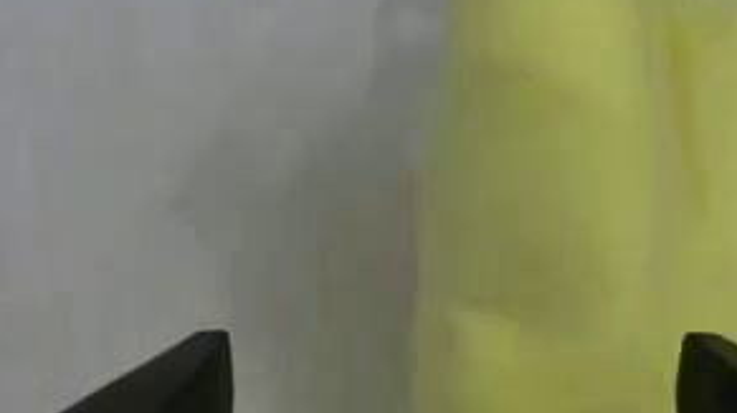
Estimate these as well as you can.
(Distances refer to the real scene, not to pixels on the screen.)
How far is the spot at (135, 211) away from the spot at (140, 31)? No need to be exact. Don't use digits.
Seven centimetres.
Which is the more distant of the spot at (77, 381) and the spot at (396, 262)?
The spot at (396, 262).
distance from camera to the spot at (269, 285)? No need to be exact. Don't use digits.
Twenty-four centimetres.
